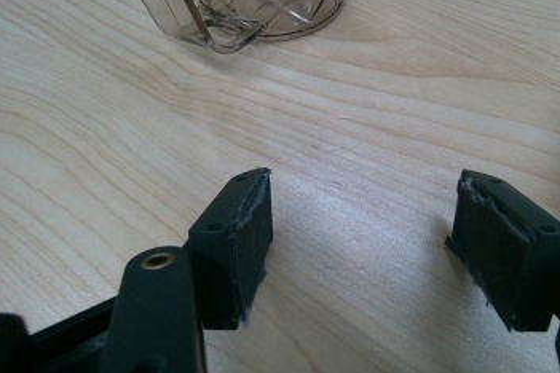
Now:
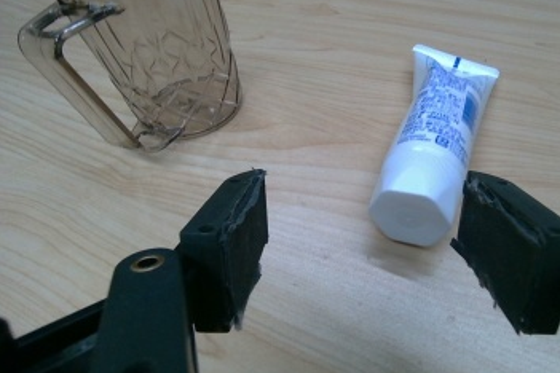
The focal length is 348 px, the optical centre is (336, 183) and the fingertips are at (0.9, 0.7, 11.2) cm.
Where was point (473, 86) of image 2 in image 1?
out of view
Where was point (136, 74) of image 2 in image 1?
out of view
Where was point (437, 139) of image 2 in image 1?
out of view
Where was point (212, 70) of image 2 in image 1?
out of view
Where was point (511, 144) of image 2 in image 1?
out of view
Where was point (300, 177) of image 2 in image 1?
[443, 123]
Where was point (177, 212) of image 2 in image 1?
[257, 151]
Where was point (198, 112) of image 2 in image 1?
[290, 4]
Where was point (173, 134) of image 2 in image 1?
[251, 31]
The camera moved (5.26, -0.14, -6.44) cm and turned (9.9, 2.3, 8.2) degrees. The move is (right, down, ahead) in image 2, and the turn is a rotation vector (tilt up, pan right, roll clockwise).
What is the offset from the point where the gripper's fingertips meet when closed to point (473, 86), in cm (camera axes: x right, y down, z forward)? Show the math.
In image 1: out of view, so can't triangulate
Estimated depth ~ 20.0 cm
Right of the camera = (x - centre x) * depth / focal length = (473 - 336) * 20.0 / 348 = 7.9 cm
Down from the camera = (y - centre y) * depth / focal length = (86 - 183) * 20.0 / 348 = -5.6 cm
From the fingertips = (right, down, depth) - fingertips = (7.9, -5.6, 20.0) - (0.9, 0.7, 11.2) = (7.0, -6.3, 8.8) cm
Would closing now pinch that exact spot? no
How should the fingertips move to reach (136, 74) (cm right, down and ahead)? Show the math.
In image 1: out of view, so can't triangulate
Estimated depth ~ 18.1 cm
Right of the camera = (x - centre x) * depth / focal length = (136 - 336) * 18.1 / 348 = -10.4 cm
Down from the camera = (y - centre y) * depth / focal length = (74 - 183) * 18.1 / 348 = -5.7 cm
From the fingertips = (right, down, depth) - fingertips = (-10.4, -5.7, 18.1) - (0.9, 0.7, 11.2) = (-11.3, -6.4, 6.9) cm
Would closing now pinch that exact spot? no
